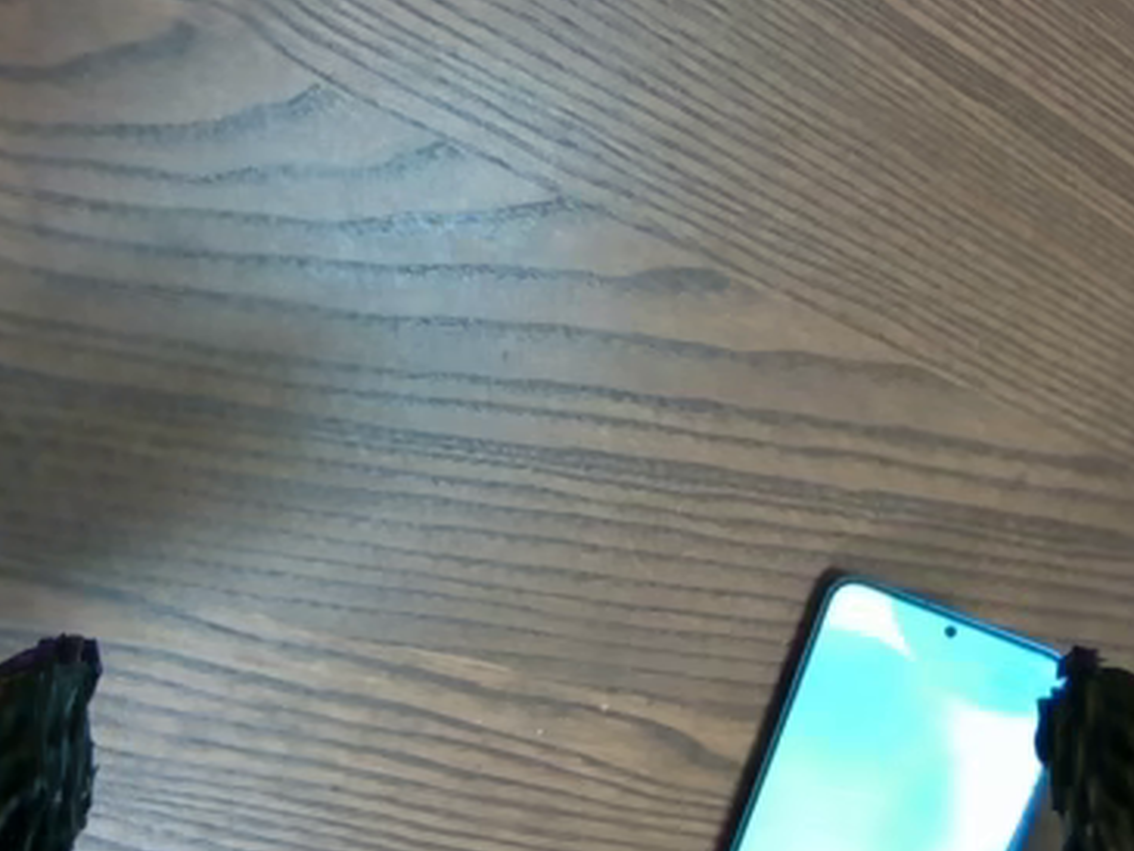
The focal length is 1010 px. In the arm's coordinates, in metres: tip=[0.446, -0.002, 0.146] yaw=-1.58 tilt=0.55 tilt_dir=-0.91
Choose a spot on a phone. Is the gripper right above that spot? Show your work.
Phone: pixel (880, 818)
Spot straight below the gripper: (287, 421)
Offset right in the picture ≈ 0.178 m
Offset up in the picture ≈ -0.140 m
Picture right, in the arm's axes = (cos(yaw), sin(yaw)) = (cos(-1.58), sin(-1.58)) = (-0.009, -1.000)
Picture up, in the arm's axes = (-sin(yaw), cos(yaw)) = (1.000, -0.009)
Move = offset right × picture right + offset up × picture up = 0.178 × (-0.009, -1.000) + (-0.140) × (1.000, -0.009) = (-0.142, -0.177) m
Target = tip + move = (0.446, -0.002) + (-0.142, -0.177) = (0.304, -0.179) m
Length of the move = √((-0.142)² + (-0.177)²) = 0.227 m
Lined up (within 0.02 m)? 0.227 ≥ 0.02, so no
